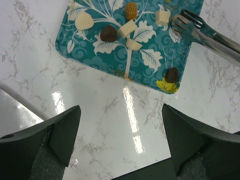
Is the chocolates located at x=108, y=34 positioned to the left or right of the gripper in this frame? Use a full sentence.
Measured against the claw, the chocolates located at x=108, y=34 lies left.
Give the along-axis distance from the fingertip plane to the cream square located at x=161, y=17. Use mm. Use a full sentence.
The fingertips would draw level with the cream square located at x=161, y=17 after a forward move of 235 millimetres.
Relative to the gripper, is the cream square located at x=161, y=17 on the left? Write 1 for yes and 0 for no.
0
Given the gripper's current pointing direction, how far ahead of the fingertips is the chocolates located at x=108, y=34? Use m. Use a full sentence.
Depth-wise, along the approach, the chocolates located at x=108, y=34 lies in front of the fingers by 0.173 metres.
